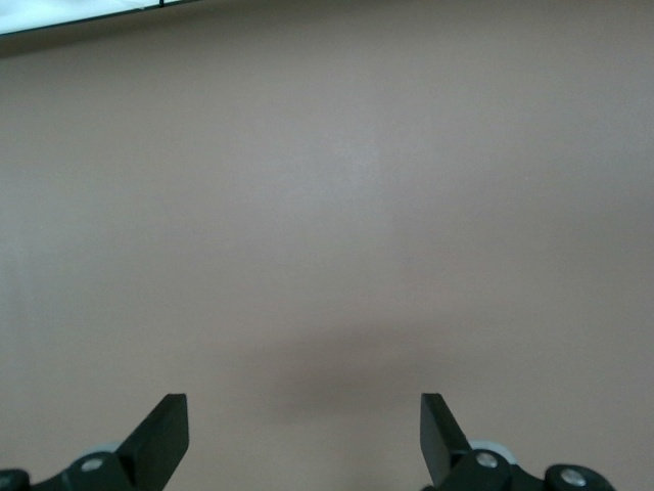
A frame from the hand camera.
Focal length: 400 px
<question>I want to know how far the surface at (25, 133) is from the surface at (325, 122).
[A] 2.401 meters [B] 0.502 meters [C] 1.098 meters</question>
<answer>B</answer>
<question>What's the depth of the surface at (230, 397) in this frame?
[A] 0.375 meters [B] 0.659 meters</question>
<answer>B</answer>
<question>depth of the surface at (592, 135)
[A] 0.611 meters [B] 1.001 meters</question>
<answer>A</answer>
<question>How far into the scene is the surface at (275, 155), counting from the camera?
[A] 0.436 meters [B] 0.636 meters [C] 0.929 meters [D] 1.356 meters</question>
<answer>B</answer>
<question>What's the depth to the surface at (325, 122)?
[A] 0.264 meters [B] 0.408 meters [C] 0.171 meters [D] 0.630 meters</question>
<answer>D</answer>
